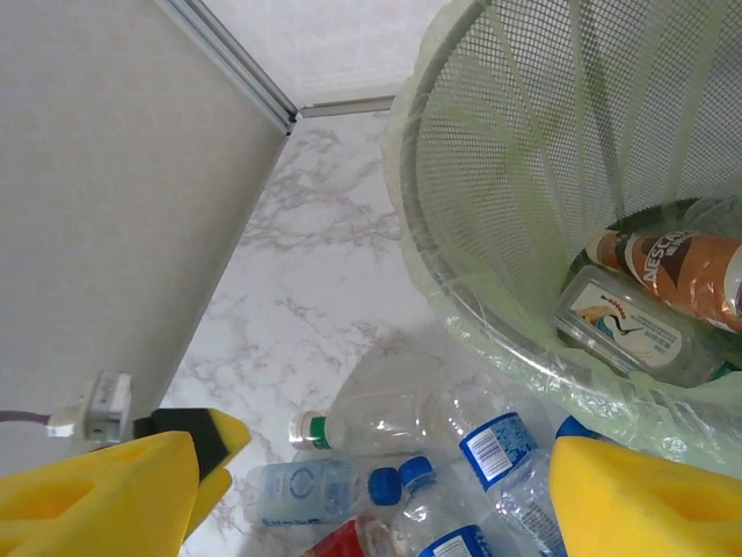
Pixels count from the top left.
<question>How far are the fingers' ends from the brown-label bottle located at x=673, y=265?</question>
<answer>Approximately 304mm</answer>
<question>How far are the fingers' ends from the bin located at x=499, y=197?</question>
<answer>Approximately 243mm</answer>
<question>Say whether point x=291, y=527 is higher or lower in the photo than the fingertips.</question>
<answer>Lower</answer>
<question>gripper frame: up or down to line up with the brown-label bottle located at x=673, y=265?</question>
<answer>Down</answer>
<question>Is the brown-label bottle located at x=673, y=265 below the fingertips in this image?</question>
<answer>No</answer>
